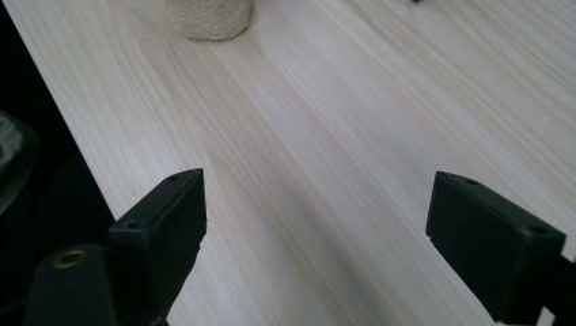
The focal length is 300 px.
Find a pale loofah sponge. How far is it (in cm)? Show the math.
Pixel: (207, 19)
Endpoints: (171, 20), (247, 20)
Size in the image = 247 - 171 = 76 px
Actual size ≈ 5.2 cm
Distance from the camera = focal length * actual size / size in the image = 300 * 5.2 / 76 = 20.5 cm
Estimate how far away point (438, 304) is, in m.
0.15
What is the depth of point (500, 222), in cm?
6.8
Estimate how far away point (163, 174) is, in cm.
18.2
